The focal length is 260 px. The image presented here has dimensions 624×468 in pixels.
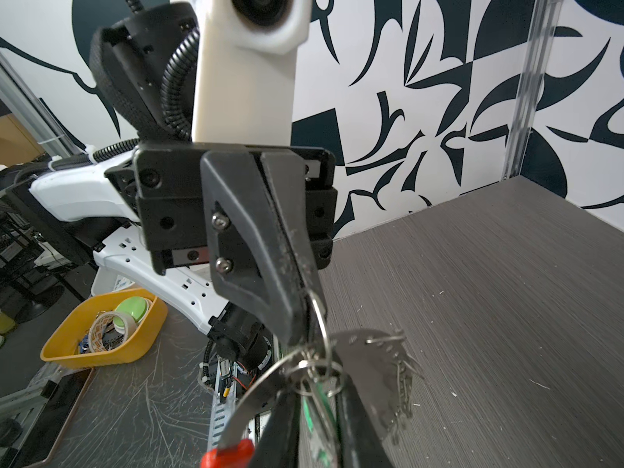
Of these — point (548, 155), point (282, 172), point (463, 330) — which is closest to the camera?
point (282, 172)

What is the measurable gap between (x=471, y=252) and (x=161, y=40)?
2.007 ft

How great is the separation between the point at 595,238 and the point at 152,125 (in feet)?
2.463

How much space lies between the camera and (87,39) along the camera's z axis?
46.8 cm

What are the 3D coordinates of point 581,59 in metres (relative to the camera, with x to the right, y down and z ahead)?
(0.547, -0.332, 0.521)

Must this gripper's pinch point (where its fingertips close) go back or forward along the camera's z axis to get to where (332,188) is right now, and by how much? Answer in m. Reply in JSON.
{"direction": "forward", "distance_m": 0.065}

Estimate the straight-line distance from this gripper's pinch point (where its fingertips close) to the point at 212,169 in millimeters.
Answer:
86

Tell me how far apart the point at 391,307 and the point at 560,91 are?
595 millimetres

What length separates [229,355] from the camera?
16.79 inches

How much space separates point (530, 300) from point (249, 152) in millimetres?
552

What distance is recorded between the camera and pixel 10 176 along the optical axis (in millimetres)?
358

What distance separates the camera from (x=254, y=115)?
0.427ft

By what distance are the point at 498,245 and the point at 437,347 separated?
10.78 inches

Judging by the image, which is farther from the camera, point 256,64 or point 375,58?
point 375,58

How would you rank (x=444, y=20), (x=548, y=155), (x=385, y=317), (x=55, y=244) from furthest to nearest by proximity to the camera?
1. (x=548, y=155)
2. (x=444, y=20)
3. (x=385, y=317)
4. (x=55, y=244)

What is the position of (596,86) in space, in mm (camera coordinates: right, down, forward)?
(566, -274, 508)

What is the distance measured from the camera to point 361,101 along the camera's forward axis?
1.962 ft

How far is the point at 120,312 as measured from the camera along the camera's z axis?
0.606m

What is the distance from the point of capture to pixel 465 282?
20.08 inches

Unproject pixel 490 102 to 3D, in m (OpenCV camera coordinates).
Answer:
(0.448, -0.308, 0.648)

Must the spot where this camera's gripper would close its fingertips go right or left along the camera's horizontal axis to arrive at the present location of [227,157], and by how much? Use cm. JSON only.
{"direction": "left", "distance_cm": 3.7}

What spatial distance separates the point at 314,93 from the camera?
57.1 cm

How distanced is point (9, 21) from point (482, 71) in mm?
904

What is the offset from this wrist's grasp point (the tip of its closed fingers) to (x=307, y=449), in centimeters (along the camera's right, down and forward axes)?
(-0.7, 24.4, 28.7)

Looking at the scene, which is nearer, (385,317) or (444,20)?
(385,317)

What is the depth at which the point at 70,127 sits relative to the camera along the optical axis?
533 mm

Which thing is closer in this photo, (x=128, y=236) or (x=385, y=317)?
(x=128, y=236)
